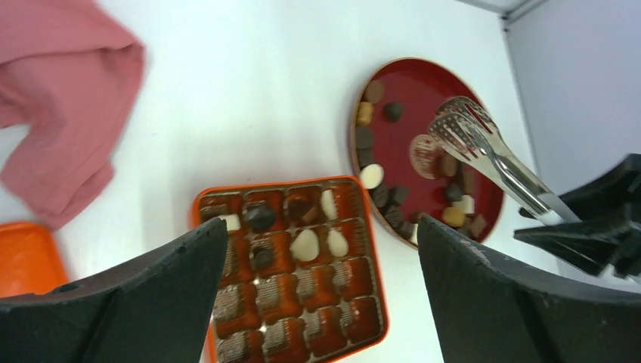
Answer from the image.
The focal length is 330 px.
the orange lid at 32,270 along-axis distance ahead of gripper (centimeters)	3.6
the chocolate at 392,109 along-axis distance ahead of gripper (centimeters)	29.8
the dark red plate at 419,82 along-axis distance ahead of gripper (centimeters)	37.7
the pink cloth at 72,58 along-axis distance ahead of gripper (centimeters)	17.6
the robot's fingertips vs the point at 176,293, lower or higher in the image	higher
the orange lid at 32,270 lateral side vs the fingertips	left
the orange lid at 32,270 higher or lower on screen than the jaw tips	lower
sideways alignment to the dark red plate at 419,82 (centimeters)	right by 15.6
